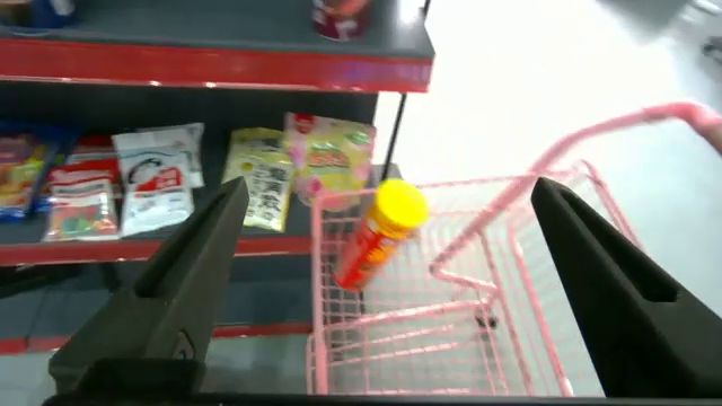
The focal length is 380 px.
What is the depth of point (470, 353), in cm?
116.5
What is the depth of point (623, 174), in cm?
182.5
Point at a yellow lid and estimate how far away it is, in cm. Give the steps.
Position in the image: (402, 206)
Endpoints: (380, 186), (424, 220)
Size in the image = √((424 - 380)² + (220 - 186)²) = 56 px
Physical size ≈ 6.6 cm
Depth = focal length × physical size / size in the image = 380 × 6.6 / 56 = 44.8 cm
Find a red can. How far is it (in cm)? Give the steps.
Position in the image: (346, 26)
Endpoints: (313, 20), (368, 20)
Size in the image = 368 - 313 = 55 px
Physical size ≈ 6.2 cm
Depth = focal length × physical size / size in the image = 380 × 6.2 / 55 = 42.8 cm
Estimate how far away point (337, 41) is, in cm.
42.9
